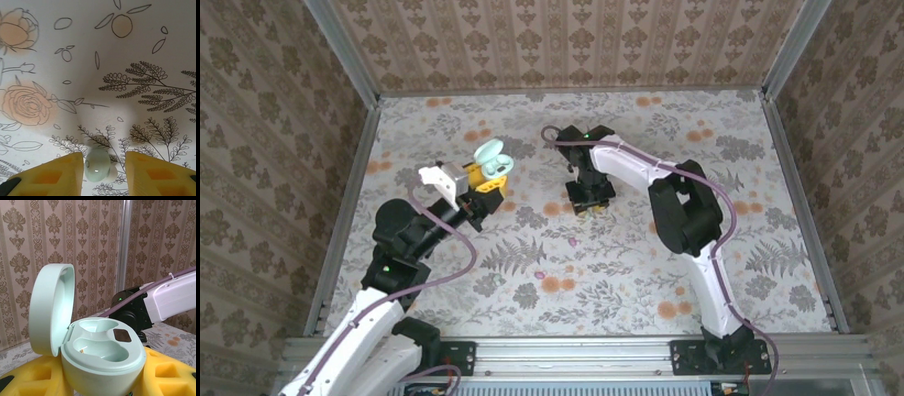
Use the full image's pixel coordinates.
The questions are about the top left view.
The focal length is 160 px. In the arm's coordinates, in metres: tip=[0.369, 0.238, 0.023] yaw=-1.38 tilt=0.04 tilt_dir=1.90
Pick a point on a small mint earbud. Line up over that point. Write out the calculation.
Small mint earbud: pixel (97, 164)
Going straight down, the gripper lands at: (104, 158)
Gap right in the image: about -0.004 m
Gap up in the image: about -0.002 m
Image right, in the arm's axes = (cos(yaw), sin(yaw)) = (cos(-1.38), sin(-1.38)) = (0.190, -0.982)
Image up, in the arm's axes = (-sin(yaw), cos(yaw)) = (0.982, 0.190)
Move = gap right * image right + gap up * image up = -0.004 * (0.190, -0.982) + (-0.002) * (0.982, 0.190) = (-0.003, 0.004) m
New position = tip + move = (0.369, 0.238) + (-0.003, 0.004) = (0.366, 0.242) m
Distance to move = sqrt((-0.003)^2 + 0.004^2) = 0.005 m
Lined up before moving (within 0.02 m)? 0.005 < 0.02, so yes
